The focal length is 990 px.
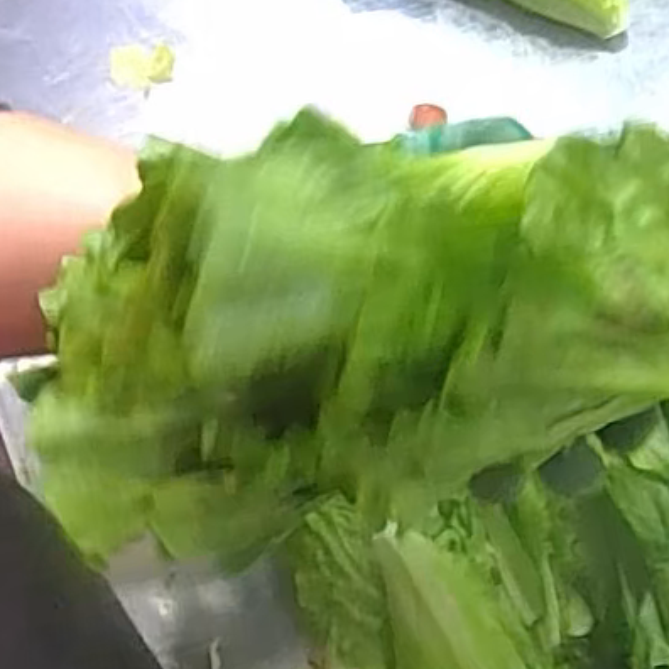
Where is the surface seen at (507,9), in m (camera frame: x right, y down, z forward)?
(0.103, -0.192, 0.577)

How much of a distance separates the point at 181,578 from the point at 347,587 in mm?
78

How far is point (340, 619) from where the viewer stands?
42.7 centimetres

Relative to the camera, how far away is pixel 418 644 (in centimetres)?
41.3

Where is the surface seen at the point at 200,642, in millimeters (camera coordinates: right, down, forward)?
(-60, 140, 455)

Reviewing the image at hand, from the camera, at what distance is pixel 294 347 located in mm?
208

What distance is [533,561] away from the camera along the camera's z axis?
42.4 cm

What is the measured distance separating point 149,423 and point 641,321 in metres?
0.121

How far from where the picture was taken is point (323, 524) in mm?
442

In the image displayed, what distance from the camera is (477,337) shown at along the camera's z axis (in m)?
0.204

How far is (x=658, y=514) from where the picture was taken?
383 mm

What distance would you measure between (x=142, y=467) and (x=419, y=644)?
0.208 meters

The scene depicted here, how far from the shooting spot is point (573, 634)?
1.377 ft

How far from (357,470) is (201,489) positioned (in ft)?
0.142

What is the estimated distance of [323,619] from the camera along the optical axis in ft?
1.403

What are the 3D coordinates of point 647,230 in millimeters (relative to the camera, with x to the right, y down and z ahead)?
(74, -25, 229)
